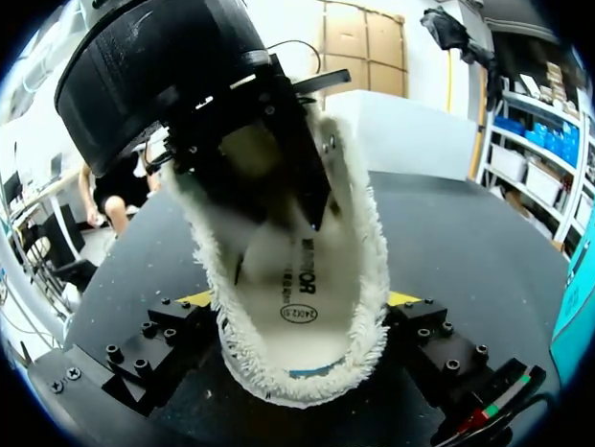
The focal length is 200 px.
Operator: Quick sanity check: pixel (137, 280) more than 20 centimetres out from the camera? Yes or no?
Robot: no
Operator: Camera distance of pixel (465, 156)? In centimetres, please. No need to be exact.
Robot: 31 centimetres
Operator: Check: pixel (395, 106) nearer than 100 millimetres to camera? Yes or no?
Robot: no
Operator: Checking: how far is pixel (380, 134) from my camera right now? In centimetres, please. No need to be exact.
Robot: 31 centimetres
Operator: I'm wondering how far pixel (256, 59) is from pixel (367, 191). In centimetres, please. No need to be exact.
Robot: 8 centimetres
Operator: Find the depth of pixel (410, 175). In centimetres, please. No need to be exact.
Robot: 34 centimetres
